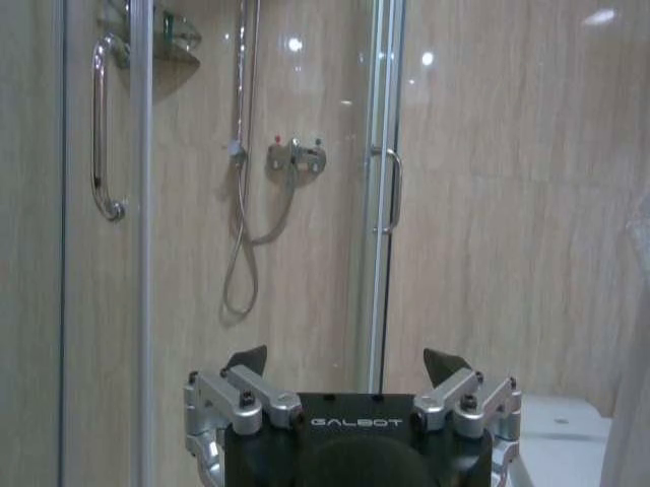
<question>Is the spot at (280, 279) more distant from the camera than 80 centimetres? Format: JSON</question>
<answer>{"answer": true}</answer>
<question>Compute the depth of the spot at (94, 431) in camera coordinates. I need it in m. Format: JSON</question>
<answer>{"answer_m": 1.043}</answer>
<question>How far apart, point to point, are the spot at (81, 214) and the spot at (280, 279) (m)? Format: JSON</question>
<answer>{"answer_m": 0.626}</answer>
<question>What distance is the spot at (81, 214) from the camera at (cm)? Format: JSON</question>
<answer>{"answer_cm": 93.6}</answer>
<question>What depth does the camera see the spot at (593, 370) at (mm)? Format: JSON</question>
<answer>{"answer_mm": 1319}</answer>
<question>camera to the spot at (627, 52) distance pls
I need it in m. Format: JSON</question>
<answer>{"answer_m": 1.263}</answer>
